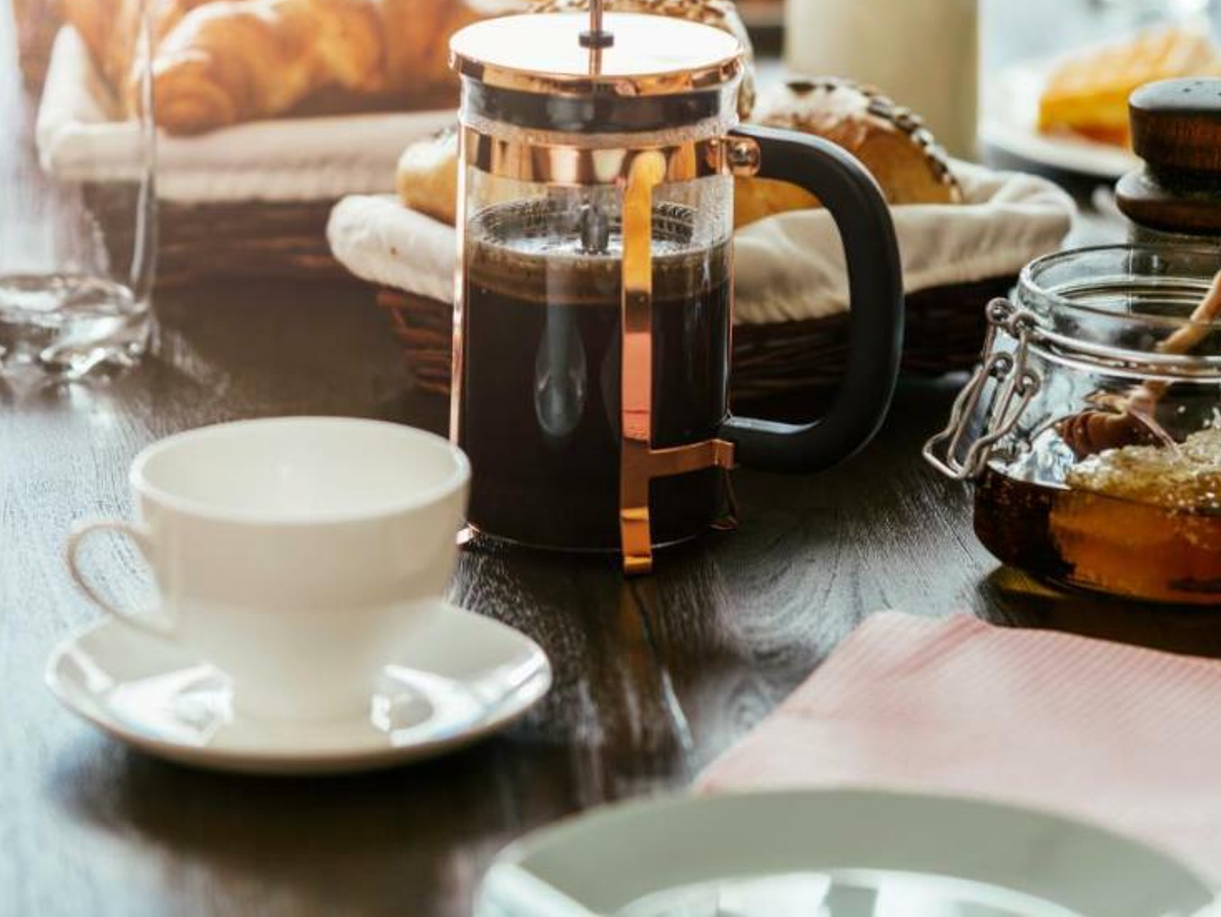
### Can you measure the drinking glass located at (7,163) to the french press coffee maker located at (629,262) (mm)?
287 mm

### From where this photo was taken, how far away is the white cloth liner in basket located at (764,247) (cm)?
142.0 cm

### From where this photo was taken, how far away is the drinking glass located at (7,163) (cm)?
147.7 cm

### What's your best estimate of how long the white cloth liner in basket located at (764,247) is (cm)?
24.8 cm

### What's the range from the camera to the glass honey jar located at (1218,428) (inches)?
50.5 in

